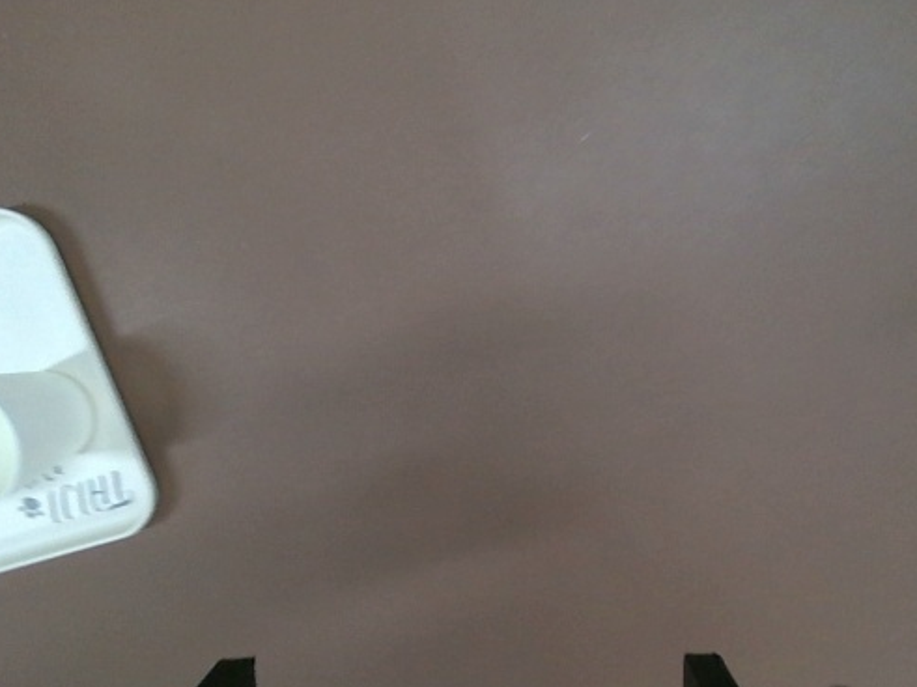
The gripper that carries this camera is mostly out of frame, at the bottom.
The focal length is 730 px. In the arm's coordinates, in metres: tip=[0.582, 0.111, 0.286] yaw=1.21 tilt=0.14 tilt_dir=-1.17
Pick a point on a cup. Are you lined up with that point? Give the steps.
Cup: pixel (21, 419)
Where the gripper would land: (544, 401)
Offset right in the image ≈ -0.290 m
Offset up in the image ≈ 0.004 m
Image right, in the arm's axes = (cos(yaw), sin(yaw)) = (cos(1.21), sin(1.21)) = (0.353, 0.936)
Image up, in the arm's axes = (-sin(yaw), cos(yaw)) = (-0.936, 0.353)
Move = offset right × image right + offset up × image up = -0.290 × (0.353, 0.936) + 0.004 × (-0.936, 0.353) = (-0.106, -0.270) m
Target = tip + move = (0.582, 0.111) + (-0.106, -0.270) = (0.476, -0.159) m
Distance to move = √((-0.106)² + (-0.270)²) = 0.290 m
Lined up (within 0.02 m)? 0.290 ≥ 0.02, so no
